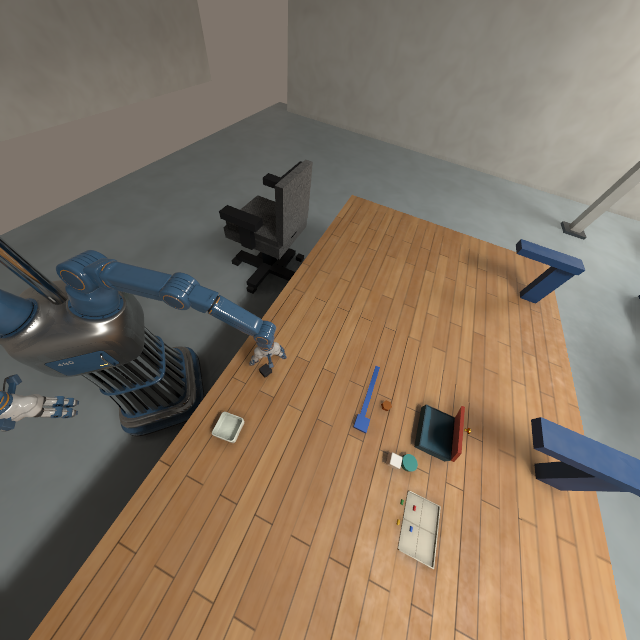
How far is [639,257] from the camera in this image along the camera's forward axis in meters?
3.588

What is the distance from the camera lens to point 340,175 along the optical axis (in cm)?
388.7

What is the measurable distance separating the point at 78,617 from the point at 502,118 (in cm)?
648.0

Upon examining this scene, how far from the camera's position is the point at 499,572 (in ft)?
2.719

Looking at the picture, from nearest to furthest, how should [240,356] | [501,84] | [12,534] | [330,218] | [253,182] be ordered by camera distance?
[240,356] → [12,534] → [330,218] → [253,182] → [501,84]

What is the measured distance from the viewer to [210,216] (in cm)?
292.4

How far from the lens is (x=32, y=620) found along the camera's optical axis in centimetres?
113.0

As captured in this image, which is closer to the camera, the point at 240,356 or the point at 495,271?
the point at 240,356

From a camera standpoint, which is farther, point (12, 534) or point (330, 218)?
point (330, 218)

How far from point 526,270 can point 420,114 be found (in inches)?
166.87

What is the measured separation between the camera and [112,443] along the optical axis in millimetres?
1546

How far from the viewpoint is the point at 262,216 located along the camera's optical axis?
6.783 ft

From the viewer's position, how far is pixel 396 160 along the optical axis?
14.646 ft

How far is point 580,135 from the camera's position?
381.9cm

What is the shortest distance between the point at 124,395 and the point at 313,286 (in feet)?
3.874

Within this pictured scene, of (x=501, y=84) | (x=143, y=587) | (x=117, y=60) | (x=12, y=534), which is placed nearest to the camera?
(x=143, y=587)

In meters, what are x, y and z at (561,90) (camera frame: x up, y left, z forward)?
(3.375, -3.552, 3.576)

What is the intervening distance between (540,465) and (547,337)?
799mm

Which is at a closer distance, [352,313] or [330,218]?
[352,313]

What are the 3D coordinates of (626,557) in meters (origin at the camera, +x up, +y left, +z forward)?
(-1.502, -1.938, 1.538)

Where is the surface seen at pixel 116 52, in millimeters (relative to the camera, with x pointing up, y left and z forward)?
(4379, 3331, 3980)

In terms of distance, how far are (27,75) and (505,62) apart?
263.20 inches

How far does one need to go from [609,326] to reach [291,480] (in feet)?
12.472
